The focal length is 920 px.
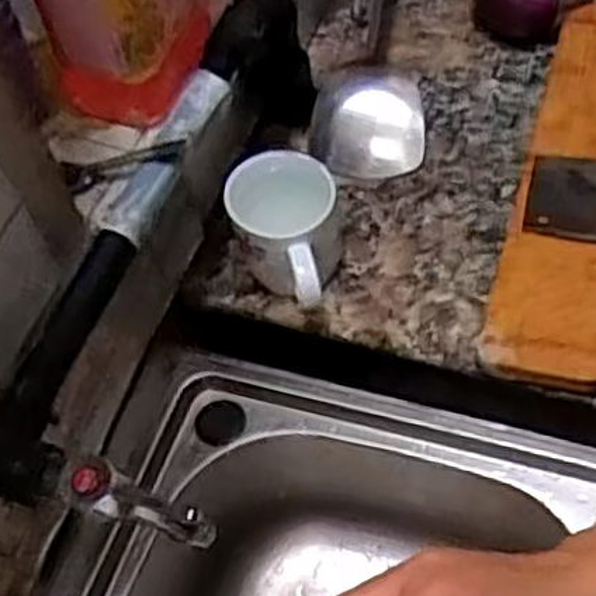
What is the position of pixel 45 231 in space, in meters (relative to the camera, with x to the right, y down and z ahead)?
(-0.142, -0.035, 0.569)

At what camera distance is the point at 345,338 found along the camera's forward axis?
0.698m

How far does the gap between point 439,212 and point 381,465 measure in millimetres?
210

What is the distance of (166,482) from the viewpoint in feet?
2.148

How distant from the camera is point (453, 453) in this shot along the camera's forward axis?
2.112 feet

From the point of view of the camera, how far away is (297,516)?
0.778 metres

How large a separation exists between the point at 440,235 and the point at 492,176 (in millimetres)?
74

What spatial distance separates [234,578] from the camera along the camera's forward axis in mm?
842

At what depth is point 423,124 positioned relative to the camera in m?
0.821

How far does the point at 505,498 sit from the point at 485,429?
0.169 feet

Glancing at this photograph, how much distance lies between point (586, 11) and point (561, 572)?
612 millimetres

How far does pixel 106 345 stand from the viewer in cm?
67.3

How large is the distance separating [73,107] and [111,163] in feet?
0.224

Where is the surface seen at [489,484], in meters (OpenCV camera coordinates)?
(0.136, 0.132, 0.636)

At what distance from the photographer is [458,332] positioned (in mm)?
679

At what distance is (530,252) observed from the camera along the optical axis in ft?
2.252

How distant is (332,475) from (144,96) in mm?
302

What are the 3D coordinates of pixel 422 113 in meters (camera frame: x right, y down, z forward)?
(0.109, -0.155, 0.812)
